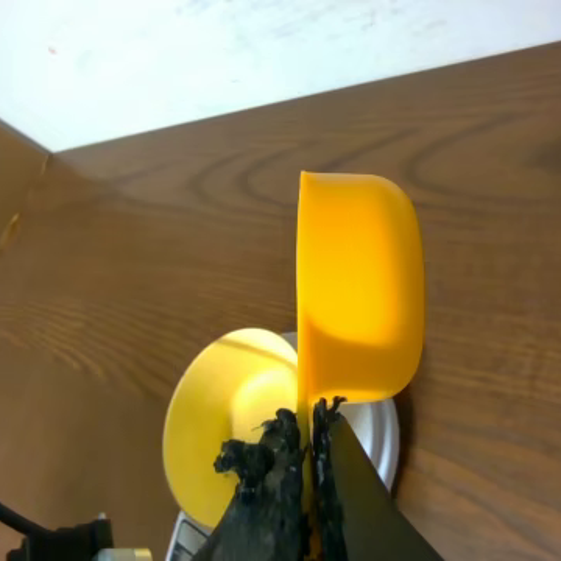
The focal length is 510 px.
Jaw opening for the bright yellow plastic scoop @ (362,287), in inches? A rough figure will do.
1 in or so.
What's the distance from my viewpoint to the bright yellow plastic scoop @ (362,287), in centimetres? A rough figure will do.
Maybe 10 cm.
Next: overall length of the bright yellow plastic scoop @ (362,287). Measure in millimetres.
around 49 mm
